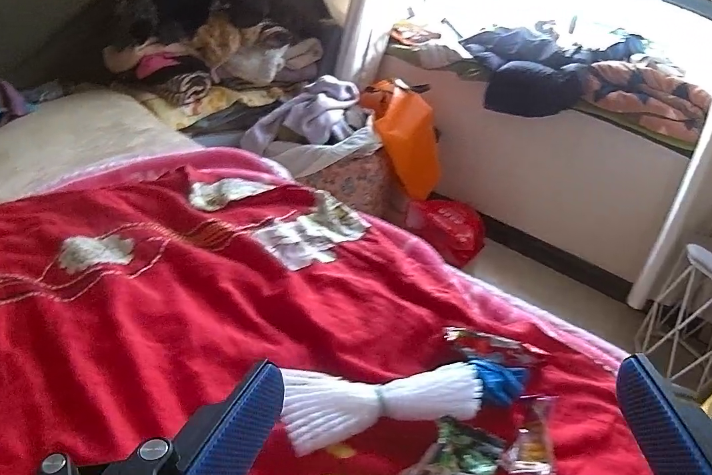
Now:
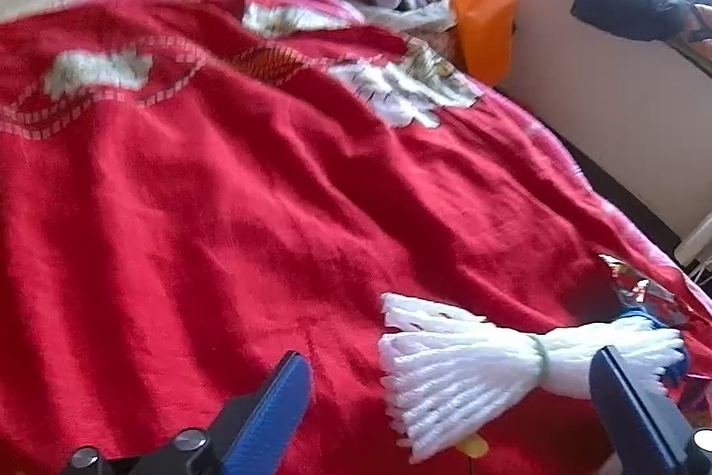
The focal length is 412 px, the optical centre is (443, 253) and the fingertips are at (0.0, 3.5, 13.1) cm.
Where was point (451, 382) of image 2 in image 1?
[315, 411]
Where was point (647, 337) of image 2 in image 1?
[449, 374]
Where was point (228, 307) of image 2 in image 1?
[202, 389]
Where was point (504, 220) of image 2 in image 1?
[371, 319]
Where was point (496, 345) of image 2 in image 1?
[345, 390]
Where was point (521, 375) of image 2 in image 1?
[364, 407]
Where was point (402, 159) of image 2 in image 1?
[300, 292]
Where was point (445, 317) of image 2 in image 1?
[309, 378]
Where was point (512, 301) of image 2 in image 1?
[374, 370]
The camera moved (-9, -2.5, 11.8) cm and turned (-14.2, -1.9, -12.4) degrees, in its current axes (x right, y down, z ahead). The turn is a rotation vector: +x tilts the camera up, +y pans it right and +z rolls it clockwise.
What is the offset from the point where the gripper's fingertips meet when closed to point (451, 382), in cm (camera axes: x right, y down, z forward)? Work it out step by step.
Same point in image 1: (315, 411)
Lens distortion: too large to triangulate
Depth ≈ 13.9 cm
Right of the camera ≈ 0.3 cm
Down from the camera ≈ 4.5 cm
Offset = (right, down, depth) − fingertips = (0.3, 4.5, 13.9) − (0.0, 3.5, 13.1) = (0.3, 1.0, 0.8) cm
Between the fingers? maybe
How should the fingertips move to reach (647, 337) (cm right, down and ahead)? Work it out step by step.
Same point in image 1: (449, 374)
Lens distortion: too large to triangulate
Depth ≈ 17.6 cm
Right of the camera ≈ 9.7 cm
Down from the camera ≈ 4.0 cm
Offset = (right, down, depth) − fingertips = (9.7, 4.0, 17.6) − (0.0, 3.5, 13.1) = (9.7, 0.5, 4.5) cm
Between the fingers? no
